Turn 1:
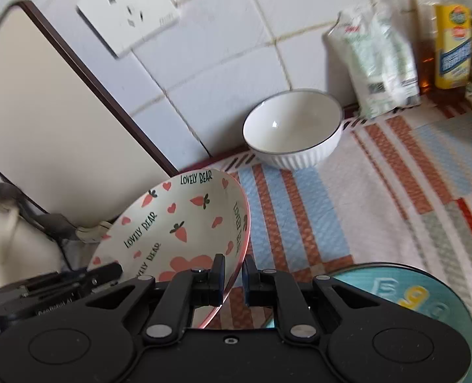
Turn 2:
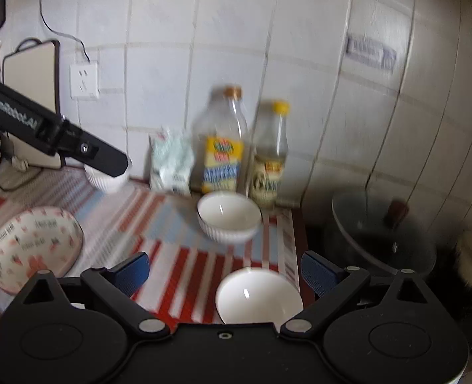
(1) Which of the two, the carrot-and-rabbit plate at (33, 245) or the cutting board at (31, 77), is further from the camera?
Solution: The cutting board
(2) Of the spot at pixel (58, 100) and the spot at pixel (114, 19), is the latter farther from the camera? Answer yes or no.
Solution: No
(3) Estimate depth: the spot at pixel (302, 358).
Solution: Approx. 4.5 centimeters
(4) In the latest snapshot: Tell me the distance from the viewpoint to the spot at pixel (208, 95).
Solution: Approx. 49.2 centimeters
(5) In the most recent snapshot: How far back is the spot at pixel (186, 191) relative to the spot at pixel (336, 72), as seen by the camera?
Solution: Approx. 12.6 centimeters
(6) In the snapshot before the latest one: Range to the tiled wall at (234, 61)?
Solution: Approx. 27.0 centimeters
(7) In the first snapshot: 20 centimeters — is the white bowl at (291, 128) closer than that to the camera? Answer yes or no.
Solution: No
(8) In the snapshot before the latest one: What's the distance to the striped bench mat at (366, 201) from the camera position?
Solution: Approx. 23.5 centimeters
